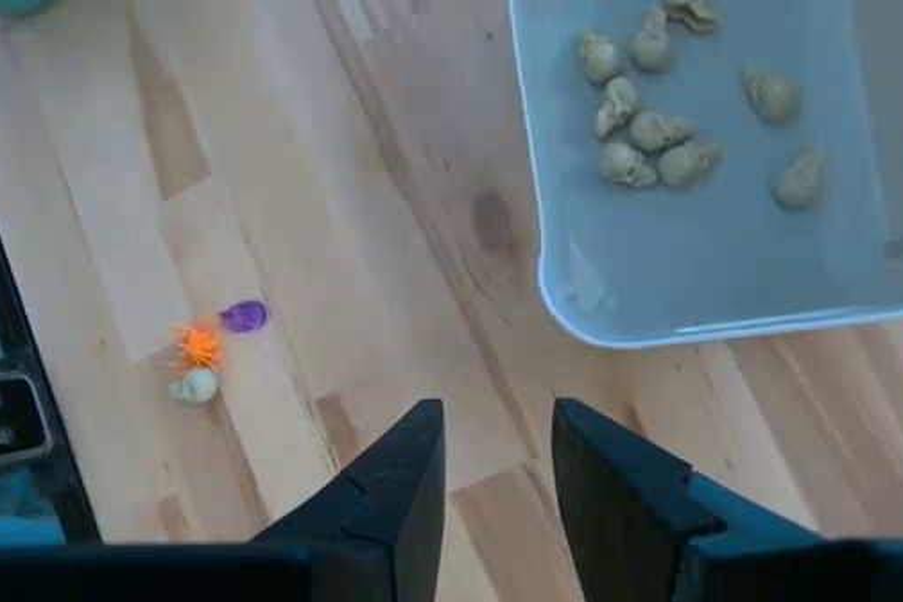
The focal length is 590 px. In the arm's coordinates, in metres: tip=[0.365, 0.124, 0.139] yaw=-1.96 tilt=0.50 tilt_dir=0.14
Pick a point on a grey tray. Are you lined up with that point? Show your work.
Grey tray: at (586, 294)
Spot straight below the gripper: (569, 391)
Offset right in the picture ≈ 0.008 m
Offset up in the picture ≈ 0.041 m
Picture right, in the arm's axes = (cos(yaw), sin(yaw)) = (cos(-1.96), sin(-1.96)) = (-0.379, -0.925)
Picture up, in the arm's axes = (-sin(yaw), cos(yaw)) = (0.925, -0.379)
Move = offset right · picture right + offset up · picture up = 0.008 · (-0.379, -0.925) + 0.041 · (0.925, -0.379) = (0.035, -0.023) m
New position = tip + move = (0.365, 0.124) + (0.035, -0.023) = (0.400, 0.101) m
Length of the move = √(0.035² + (-0.023)²) = 0.042 m
Lined up (within 0.02 m)? 0.042 ≥ 0.02, so no
